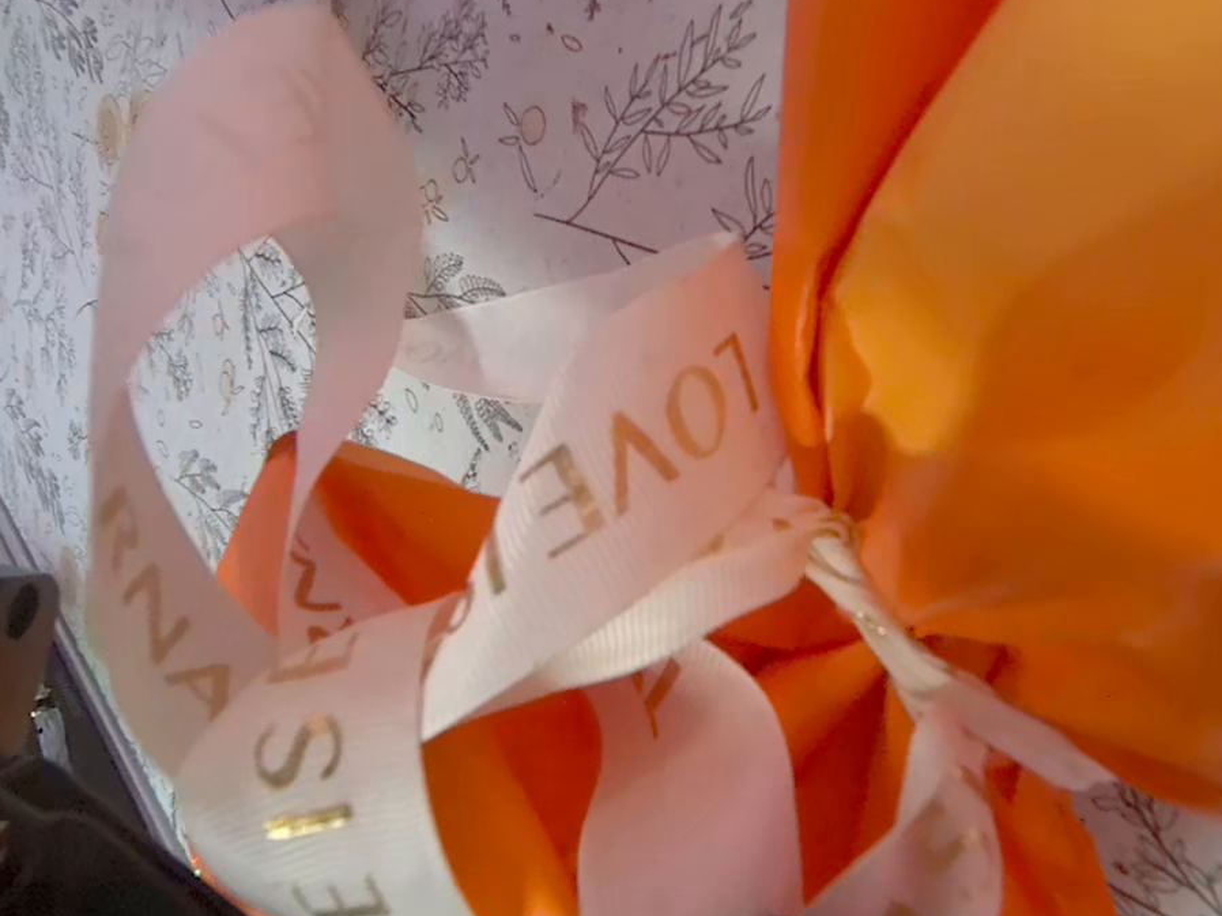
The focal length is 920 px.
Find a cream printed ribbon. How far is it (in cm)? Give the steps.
Location: (652, 536)
Endpoints: (235, 894), (772, 406)
Span in pixels = sqrt((772 - 235)^2 + (894 - 406)^2) = 726 px
True span: about 7.7 cm
Depth = focal length * true span / span in pixels = 920 * 7.7 / 726 = 9.8 cm
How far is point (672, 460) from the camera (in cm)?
9.8
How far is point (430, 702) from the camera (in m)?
0.09
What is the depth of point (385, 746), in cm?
9.3
